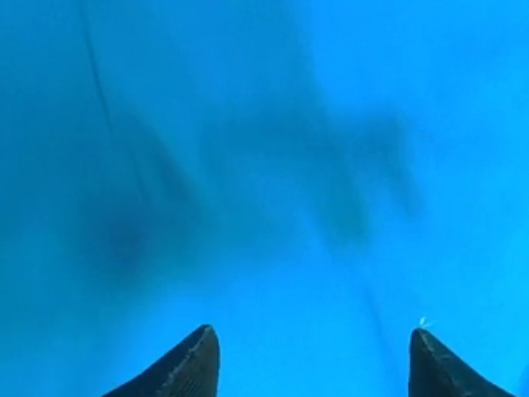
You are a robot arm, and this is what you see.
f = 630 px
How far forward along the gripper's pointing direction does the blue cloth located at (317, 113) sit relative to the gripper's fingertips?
0.06 m
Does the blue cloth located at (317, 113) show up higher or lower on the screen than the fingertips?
higher
